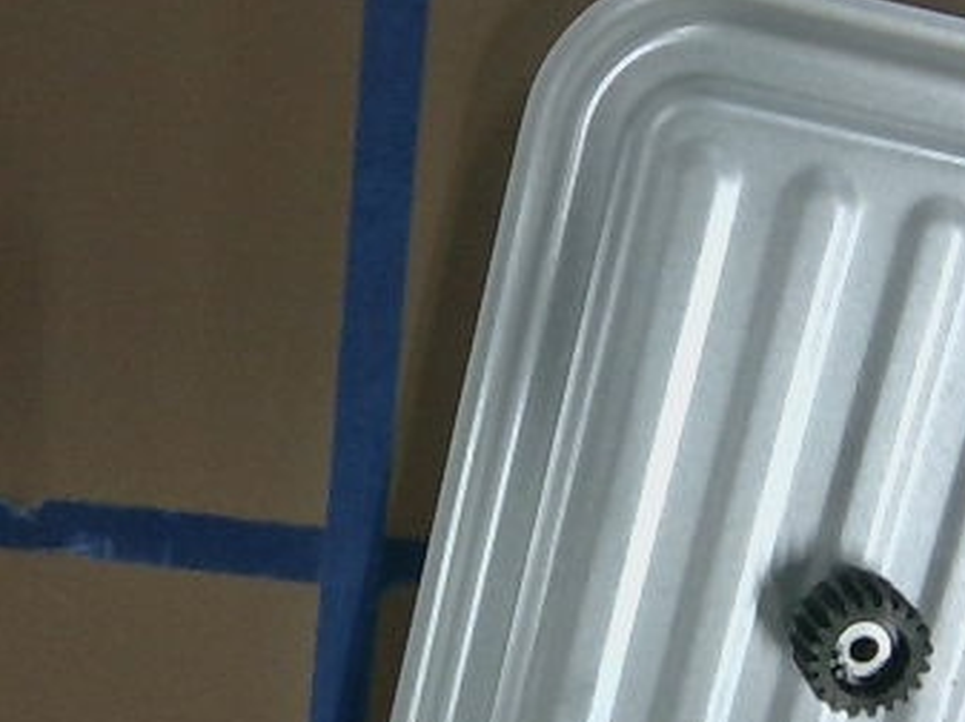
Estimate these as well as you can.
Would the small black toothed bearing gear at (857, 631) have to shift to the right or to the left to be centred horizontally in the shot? Left
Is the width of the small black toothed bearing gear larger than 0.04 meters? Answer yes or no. No
